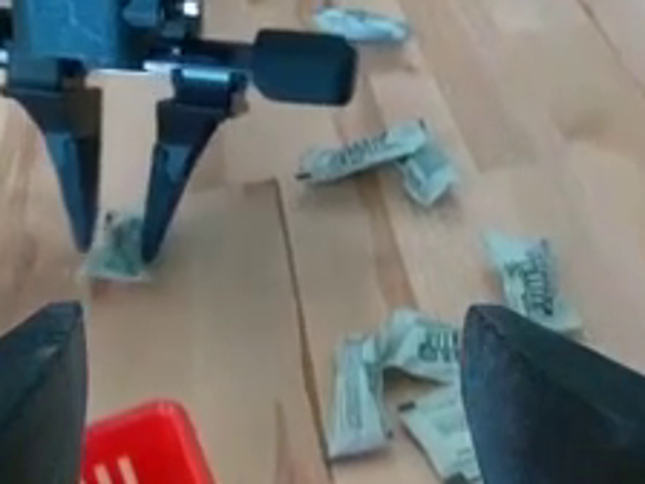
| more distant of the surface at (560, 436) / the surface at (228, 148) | surface at (228, 148) |
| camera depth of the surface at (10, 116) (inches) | 19.7 |
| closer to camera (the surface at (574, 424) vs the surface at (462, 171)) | surface at (574, 424) |
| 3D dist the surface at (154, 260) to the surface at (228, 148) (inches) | 3.4 |
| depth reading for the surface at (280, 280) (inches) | 15.1 |
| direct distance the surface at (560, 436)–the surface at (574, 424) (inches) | 0.1 |
